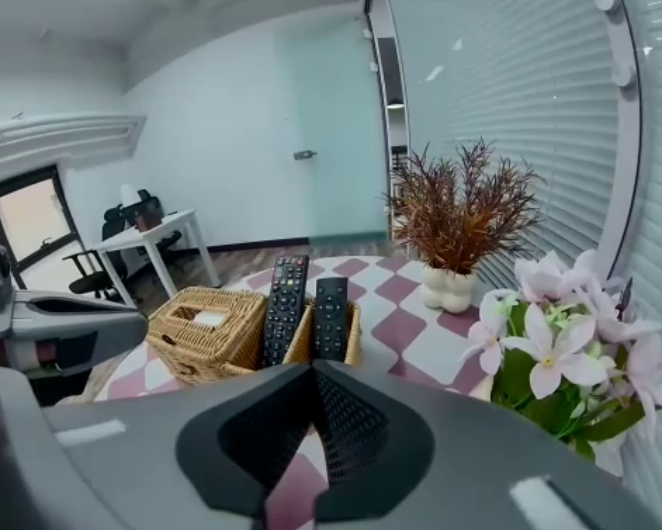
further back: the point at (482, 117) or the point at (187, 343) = point at (482, 117)
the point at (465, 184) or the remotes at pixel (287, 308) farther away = point at (465, 184)
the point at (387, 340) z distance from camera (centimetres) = 31.8
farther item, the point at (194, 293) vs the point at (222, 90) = point at (222, 90)
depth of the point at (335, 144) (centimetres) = 190.4
